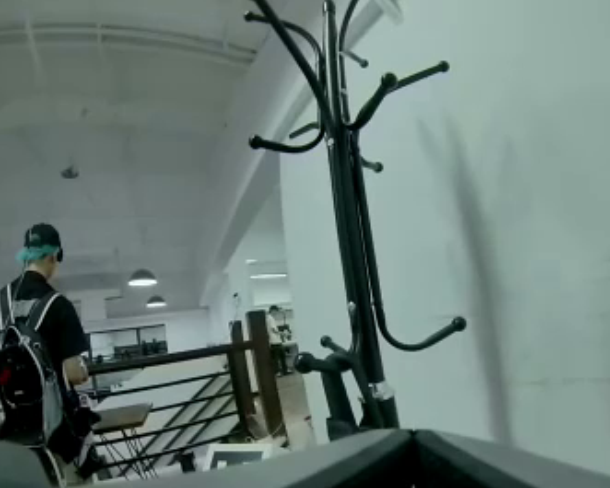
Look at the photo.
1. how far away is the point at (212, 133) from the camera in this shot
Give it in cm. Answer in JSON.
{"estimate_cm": 382}
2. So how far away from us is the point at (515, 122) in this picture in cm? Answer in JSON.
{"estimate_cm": 44}
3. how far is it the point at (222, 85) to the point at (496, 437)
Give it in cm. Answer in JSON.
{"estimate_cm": 367}
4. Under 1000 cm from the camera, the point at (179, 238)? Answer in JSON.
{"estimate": true}
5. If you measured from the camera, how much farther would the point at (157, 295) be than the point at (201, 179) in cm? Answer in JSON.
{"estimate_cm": 202}
